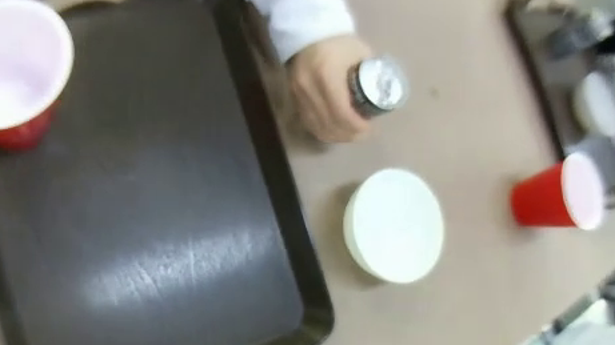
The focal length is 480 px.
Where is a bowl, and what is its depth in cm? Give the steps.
Pixel: (392, 215)
Endpoints: (394, 169), (394, 283)
Span in pixels = 283 - 169 = 114 px
Real span ≈ 11.1 cm
Depth = focal length · real span / span in pixels = 480 · 11.1 / 114 = 46.7 cm
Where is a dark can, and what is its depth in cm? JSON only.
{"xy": [378, 84], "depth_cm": 38.4}
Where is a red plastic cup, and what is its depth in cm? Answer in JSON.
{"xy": [564, 195], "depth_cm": 47.3}
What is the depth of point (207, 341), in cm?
43.3
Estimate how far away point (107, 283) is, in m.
0.41
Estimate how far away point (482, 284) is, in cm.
54.5
